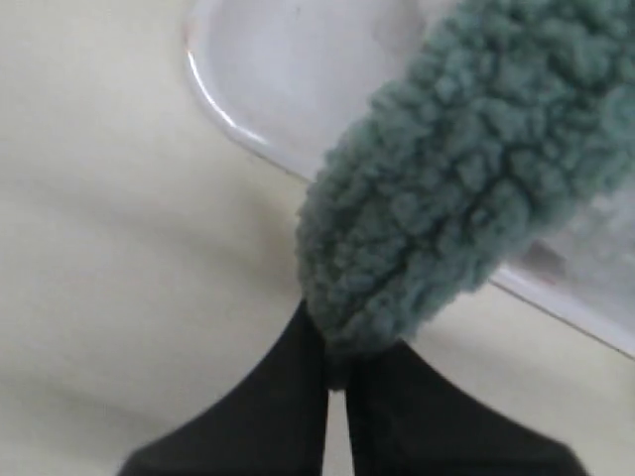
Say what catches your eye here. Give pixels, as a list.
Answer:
- fuzzy grey-green scarf (446, 169)

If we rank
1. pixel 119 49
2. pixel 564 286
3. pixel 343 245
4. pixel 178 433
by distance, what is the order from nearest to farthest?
pixel 178 433 → pixel 343 245 → pixel 119 49 → pixel 564 286

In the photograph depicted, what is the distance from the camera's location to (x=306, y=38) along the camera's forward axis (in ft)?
0.485

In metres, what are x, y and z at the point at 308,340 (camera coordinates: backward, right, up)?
(-0.092, -0.002, -0.023)

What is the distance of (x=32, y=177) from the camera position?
0.143 m

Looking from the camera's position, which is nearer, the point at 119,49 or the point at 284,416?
the point at 284,416

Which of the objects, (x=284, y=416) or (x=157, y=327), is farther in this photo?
(x=157, y=327)

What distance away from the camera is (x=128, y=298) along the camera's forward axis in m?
0.149

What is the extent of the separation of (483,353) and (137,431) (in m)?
0.115

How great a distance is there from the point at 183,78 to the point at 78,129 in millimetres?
33

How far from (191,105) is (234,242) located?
43 mm

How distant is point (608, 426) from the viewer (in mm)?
178

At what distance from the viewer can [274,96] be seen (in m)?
0.145

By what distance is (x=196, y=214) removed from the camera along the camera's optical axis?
150 millimetres

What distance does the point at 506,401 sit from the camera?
6.73 inches

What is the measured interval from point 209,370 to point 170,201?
0.178 feet

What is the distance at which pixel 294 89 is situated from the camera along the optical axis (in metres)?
0.147

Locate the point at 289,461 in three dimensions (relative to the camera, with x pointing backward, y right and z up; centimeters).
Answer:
(-5.2, -0.3, -2.6)
